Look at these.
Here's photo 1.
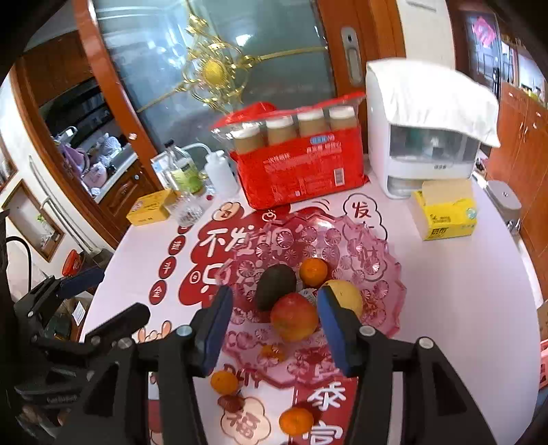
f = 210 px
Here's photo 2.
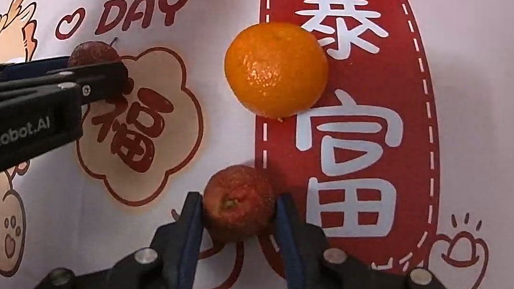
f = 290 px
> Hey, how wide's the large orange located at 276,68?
4.2 cm
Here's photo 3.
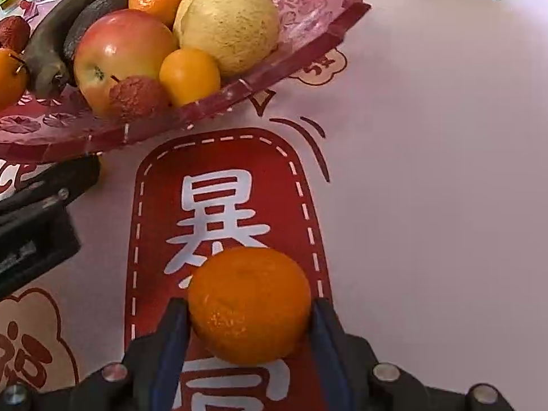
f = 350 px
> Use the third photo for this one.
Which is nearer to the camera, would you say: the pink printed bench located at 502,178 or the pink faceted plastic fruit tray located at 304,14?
The pink printed bench
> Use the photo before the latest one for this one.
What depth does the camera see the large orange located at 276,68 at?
11.2 cm
